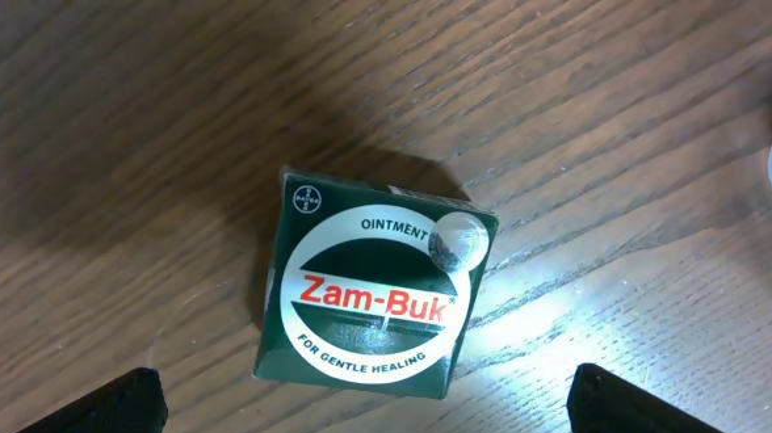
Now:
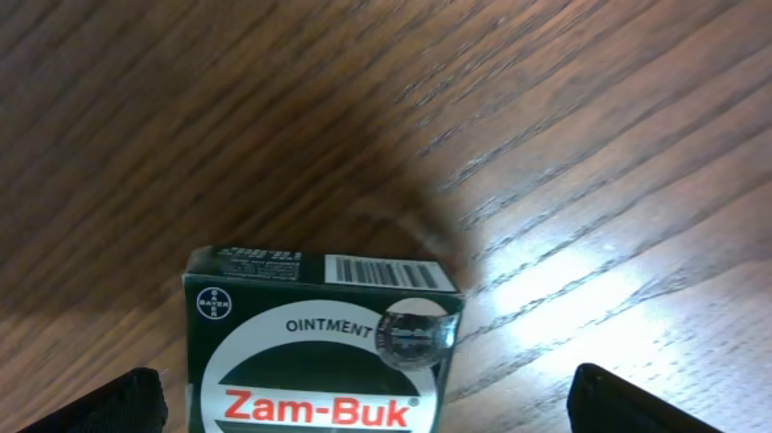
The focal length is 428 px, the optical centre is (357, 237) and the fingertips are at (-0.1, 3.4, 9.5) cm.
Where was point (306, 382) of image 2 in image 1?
[369, 274]
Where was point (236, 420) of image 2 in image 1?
[309, 303]
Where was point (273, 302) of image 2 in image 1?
[354, 203]
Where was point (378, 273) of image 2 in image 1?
[430, 197]
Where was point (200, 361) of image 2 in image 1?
[286, 249]
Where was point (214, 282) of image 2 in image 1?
[309, 181]
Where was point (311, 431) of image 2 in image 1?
[368, 318]
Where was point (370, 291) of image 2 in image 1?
[429, 203]
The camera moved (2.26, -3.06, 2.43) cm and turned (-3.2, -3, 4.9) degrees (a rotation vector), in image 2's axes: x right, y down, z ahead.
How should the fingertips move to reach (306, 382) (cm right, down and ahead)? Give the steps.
Same point in image 1: (369, 274)
Lens distortion: small
Corrected for the turn = (369, 274) rotated by (3.2, 3, -4.9) degrees = (393, 248)
Parallax in y = 248 - 382 = -134 px
Pixels from centre = 248 - 237 = 11 px
Depth = (focal length × move down - pixels from centre × move ahead) / parallax = (428 × (-3.06) - 11 × 2.43) / (-134) = (-1309.68 - 26.73) / (-134) = -1336.41 / (-134) = 10.0 cm
Right of the camera = (x - centre x) × depth / focal length = (306 - 357) × 10.0 / 428 = -1.2 cm
Down from the camera = (y - centre y) × depth / focal length = (382 - 237) × 10.0 / 428 = 3.4 cm
Offset = (right, down, depth) - fingertips = (-1.2, 3.4, 10.0) - (-0.1, 3.4, 9.5) = (-1.1, 0.0, 0.5) cm
Between the fingers? yes
